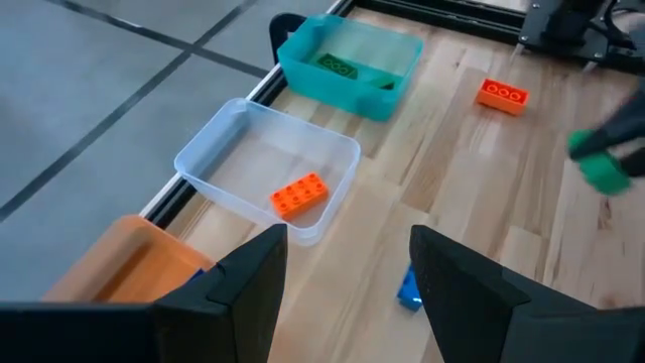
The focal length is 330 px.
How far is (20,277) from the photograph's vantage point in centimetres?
126.7

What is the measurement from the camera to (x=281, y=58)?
1.519ft

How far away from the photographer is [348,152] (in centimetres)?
39.9

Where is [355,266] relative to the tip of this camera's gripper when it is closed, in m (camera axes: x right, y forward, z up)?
(0.024, 0.253, -0.072)

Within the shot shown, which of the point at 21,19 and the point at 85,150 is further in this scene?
the point at 21,19

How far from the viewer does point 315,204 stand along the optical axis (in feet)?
1.310

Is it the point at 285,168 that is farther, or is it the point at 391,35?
the point at 391,35

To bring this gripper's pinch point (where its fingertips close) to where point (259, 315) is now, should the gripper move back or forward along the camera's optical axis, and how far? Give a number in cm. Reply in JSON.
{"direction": "back", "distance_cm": 3.7}

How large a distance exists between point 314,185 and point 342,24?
0.958 feet

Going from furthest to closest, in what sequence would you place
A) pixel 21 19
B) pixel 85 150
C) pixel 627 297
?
1. pixel 21 19
2. pixel 85 150
3. pixel 627 297

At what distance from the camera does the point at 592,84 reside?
1.620ft

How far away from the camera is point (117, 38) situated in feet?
6.810

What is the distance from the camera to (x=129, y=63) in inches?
76.27

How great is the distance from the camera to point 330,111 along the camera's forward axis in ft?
1.602

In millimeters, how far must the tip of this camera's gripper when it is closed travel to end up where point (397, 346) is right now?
260

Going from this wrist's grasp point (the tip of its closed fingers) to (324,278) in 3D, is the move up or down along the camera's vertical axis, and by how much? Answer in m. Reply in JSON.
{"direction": "down", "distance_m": 0.084}

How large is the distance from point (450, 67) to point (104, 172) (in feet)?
5.196

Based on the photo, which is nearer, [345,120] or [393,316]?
[393,316]

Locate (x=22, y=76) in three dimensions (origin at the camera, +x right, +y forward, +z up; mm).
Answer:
(-1810, 1936, 648)

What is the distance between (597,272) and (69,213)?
1767 mm

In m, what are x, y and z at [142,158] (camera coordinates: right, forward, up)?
(-0.862, 1.535, 0.121)

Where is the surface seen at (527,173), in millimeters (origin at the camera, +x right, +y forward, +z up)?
(259, 414, 13)

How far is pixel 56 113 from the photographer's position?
175.4cm

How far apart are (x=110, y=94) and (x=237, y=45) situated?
0.762 metres

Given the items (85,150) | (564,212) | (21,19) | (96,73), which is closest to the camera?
(564,212)

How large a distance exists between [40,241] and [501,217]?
67.20 inches

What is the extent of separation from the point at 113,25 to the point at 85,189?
1.317m
